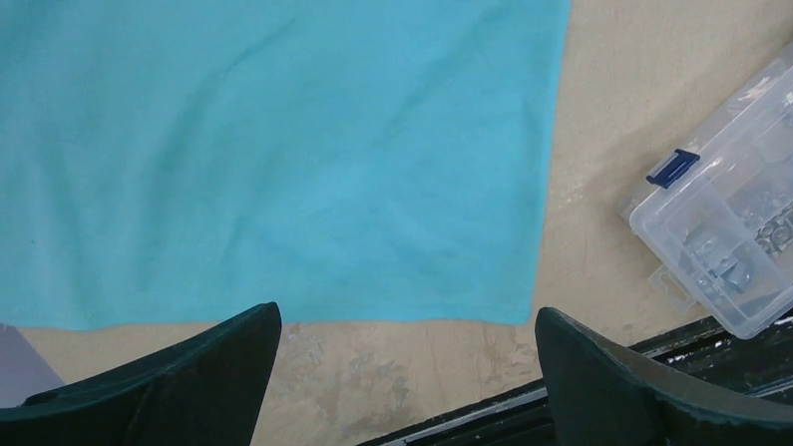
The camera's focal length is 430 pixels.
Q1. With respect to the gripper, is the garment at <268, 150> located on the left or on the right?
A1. left

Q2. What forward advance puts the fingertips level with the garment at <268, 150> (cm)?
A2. roughly 15.4 centimetres

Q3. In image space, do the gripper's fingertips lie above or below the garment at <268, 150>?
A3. below

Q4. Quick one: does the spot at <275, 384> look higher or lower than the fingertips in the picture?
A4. lower

